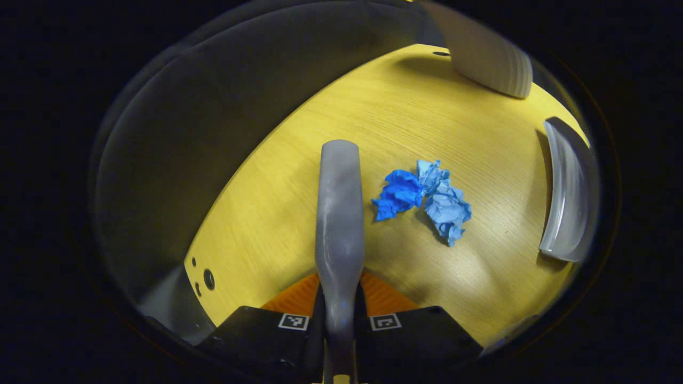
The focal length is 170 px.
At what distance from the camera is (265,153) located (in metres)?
0.260

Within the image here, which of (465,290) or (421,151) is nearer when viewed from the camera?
(465,290)

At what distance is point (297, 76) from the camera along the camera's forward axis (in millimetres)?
230

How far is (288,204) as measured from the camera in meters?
0.200

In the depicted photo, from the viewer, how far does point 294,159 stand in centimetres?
22.8

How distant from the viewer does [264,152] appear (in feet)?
0.861

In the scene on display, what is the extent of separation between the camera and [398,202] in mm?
135

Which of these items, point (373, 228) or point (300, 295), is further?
point (373, 228)

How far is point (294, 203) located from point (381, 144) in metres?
0.129

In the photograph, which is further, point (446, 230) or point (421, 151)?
point (421, 151)

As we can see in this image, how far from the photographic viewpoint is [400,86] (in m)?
0.218

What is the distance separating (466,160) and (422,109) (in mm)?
104

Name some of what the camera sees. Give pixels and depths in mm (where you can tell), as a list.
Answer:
- grey broom [340, 213]: 127 mm
- bin [482, 50]
- crumpled blue paper trash [405, 191]: 129 mm
- dustpan [566, 192]
- yellow desktop [299, 213]: 190 mm

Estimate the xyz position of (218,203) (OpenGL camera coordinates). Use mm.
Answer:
(-235, -18, -267)

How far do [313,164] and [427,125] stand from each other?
0.155m

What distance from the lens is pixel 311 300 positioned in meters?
0.092

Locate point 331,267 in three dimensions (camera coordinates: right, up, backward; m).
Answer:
(-0.007, -0.057, -0.109)

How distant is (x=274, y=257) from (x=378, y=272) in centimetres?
12.1
